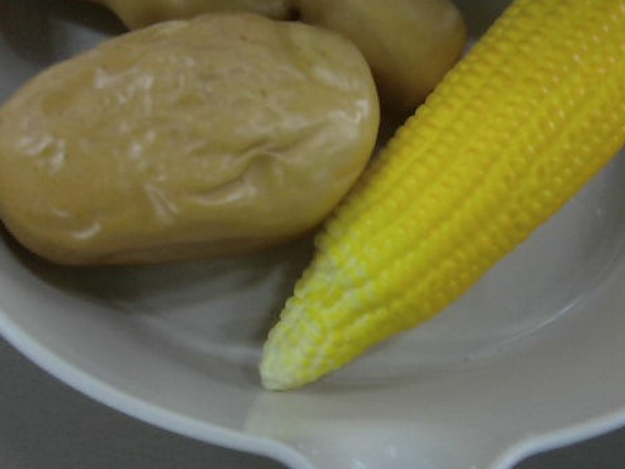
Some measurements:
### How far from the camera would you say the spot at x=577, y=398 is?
6.0 inches

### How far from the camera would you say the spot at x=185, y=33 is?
6.3 inches

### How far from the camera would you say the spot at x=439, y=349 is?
7.5 inches

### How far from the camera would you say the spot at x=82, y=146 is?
6.0 inches

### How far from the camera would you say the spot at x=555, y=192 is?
6.6 inches

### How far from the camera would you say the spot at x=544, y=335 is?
7.5 inches

